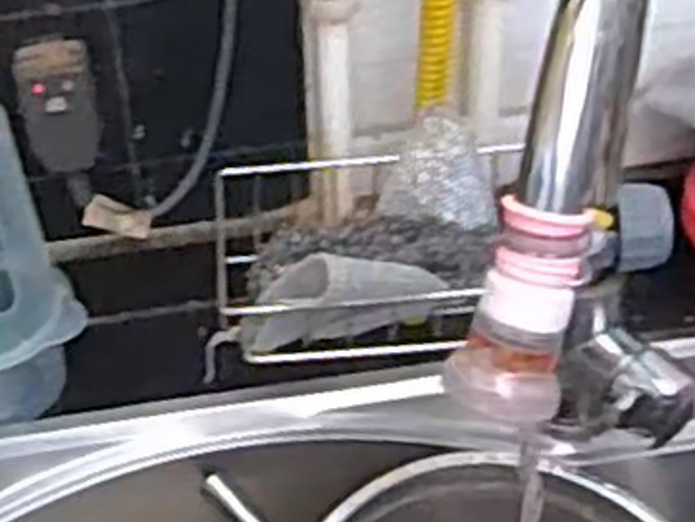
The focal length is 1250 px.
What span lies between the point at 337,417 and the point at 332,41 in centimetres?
21.5

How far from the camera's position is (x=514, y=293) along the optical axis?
0.426 metres

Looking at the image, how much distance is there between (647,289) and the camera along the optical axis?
88.3cm

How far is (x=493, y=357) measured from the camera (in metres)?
0.432

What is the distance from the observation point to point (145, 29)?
70.6cm

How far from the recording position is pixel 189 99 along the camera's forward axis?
73.9cm

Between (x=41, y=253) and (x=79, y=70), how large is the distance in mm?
120

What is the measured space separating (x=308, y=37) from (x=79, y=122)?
0.469ft

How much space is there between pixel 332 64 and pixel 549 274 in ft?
1.089

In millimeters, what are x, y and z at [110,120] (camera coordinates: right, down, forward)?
(-141, -84, 735)

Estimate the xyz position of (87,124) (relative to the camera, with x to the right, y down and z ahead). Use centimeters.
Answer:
(-14.7, -7.7, 69.3)

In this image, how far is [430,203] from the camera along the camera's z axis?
0.653m

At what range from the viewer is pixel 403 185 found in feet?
2.162

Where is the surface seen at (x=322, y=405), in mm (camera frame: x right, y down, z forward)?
(-15, 84, 721)

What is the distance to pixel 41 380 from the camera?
76.1 centimetres

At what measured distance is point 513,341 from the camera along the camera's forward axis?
43.1 cm
